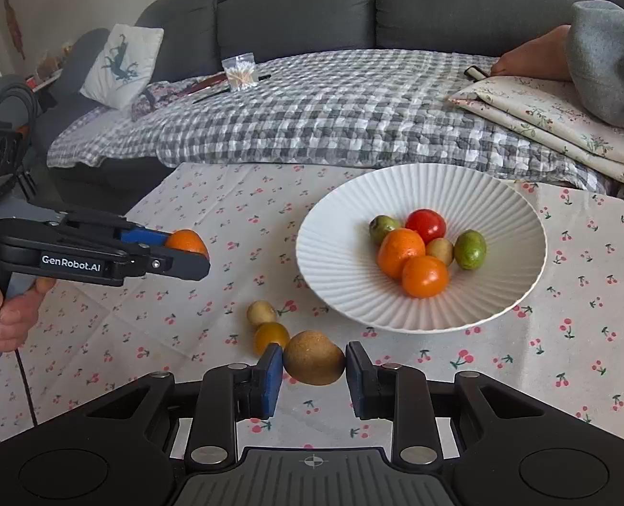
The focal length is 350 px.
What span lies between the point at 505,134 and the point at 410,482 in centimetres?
43.9

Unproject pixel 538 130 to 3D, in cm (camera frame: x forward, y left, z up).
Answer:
(35.1, -27.3, 15.1)

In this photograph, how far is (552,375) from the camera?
0.661 ft

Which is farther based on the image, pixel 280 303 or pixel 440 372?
pixel 280 303

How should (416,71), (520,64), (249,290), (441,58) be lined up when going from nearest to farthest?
(249,290)
(520,64)
(416,71)
(441,58)

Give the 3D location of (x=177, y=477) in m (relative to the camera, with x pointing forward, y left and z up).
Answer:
(0.051, 0.024, -0.039)

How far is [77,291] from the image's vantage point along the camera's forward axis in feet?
1.401

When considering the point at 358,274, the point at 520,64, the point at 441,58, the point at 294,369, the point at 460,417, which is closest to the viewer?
the point at 460,417

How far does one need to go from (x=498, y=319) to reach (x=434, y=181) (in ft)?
0.541

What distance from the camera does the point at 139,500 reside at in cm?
4.1

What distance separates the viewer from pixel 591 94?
1.088ft

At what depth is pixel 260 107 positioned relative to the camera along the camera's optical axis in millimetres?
571

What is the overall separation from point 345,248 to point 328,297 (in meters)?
0.077

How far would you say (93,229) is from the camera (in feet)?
0.766

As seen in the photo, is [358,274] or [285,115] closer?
[358,274]

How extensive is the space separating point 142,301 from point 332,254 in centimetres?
22.6

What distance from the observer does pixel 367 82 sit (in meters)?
0.569

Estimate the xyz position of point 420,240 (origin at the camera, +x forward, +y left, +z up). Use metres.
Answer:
(0.287, -0.089, 0.010)

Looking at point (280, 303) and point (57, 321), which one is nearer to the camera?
point (280, 303)

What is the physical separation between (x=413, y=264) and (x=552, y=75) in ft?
1.524

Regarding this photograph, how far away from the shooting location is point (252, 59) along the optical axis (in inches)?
28.06

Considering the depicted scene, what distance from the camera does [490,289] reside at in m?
0.245

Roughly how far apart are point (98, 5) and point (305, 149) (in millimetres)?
2048
